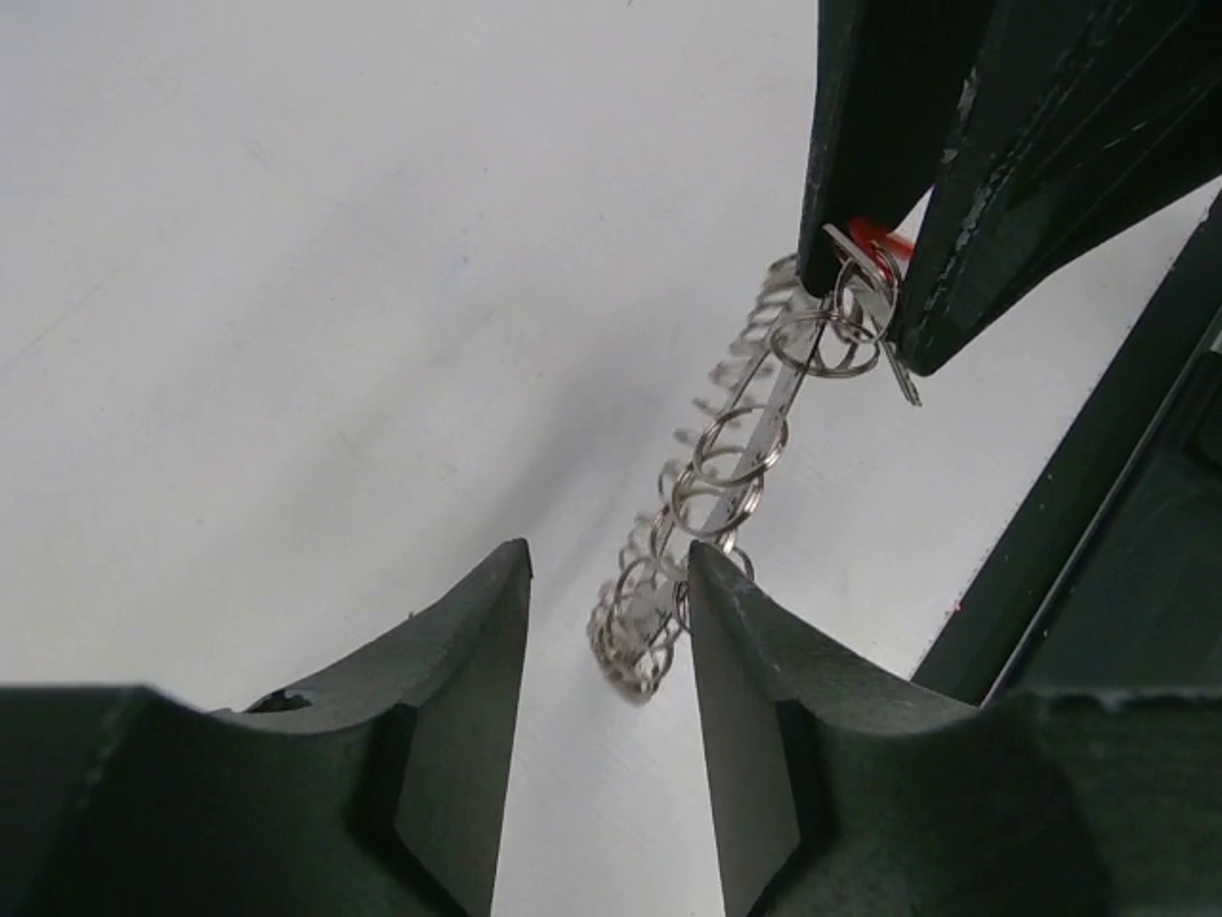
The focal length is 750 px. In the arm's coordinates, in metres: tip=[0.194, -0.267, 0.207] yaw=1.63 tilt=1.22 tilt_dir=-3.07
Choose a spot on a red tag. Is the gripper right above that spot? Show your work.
Red tag: at (879, 241)
Where the gripper would land: (618, 654)
Offset right in the picture: about 0.053 m
Offset up in the picture: about 0.057 m
Picture right, in the arm's axes = (cos(yaw), sin(yaw)) = (cos(1.63), sin(1.63)) = (-0.059, 0.998)
Picture up, in the arm's axes = (-sin(yaw), cos(yaw)) = (-0.998, -0.059)
Move = offset right * picture right + offset up * picture up = 0.053 * (-0.059, 0.998) + 0.057 * (-0.998, -0.059) = (-0.060, 0.050) m
New position = tip + move = (0.194, -0.267) + (-0.060, 0.050) = (0.134, -0.217) m
Distance to move = sqrt((-0.060)^2 + 0.050^2) = 0.078 m
Lined up (within 0.02 m)? 0.078 >= 0.02, so no
